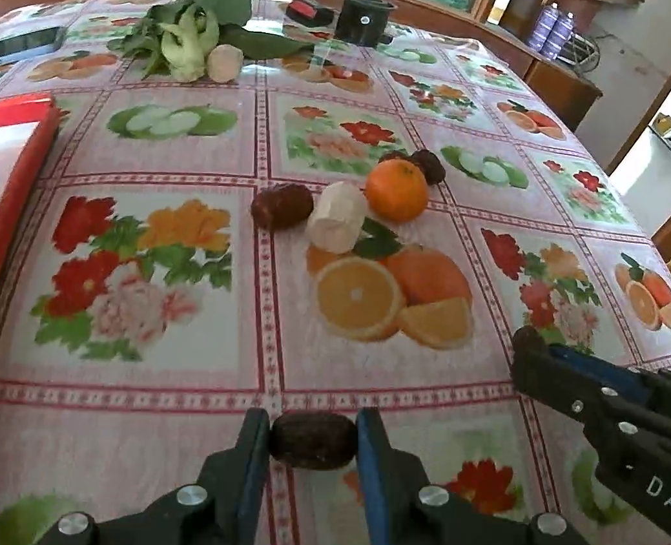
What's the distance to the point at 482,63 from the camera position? 19.3 inches
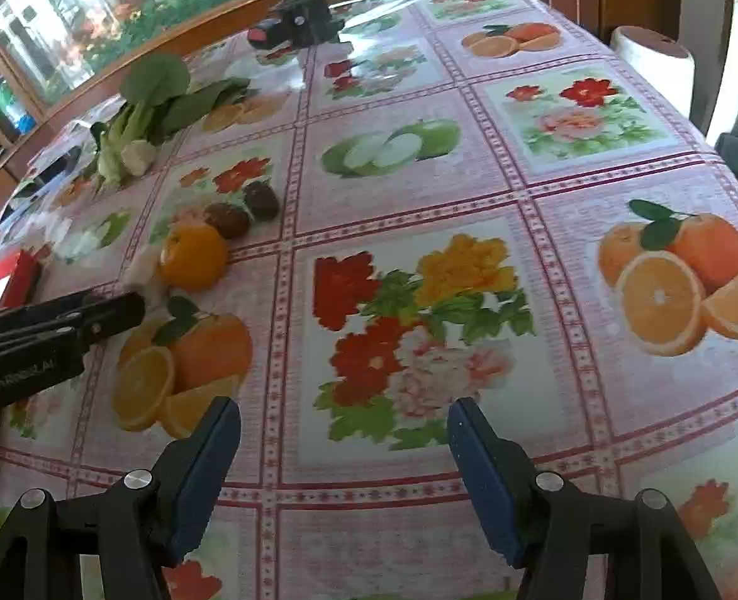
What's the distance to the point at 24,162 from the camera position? 38.2 inches
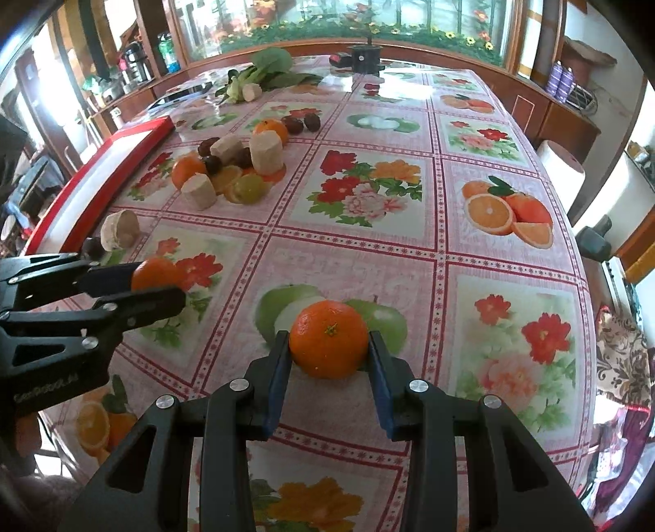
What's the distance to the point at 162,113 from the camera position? 15.1 inches
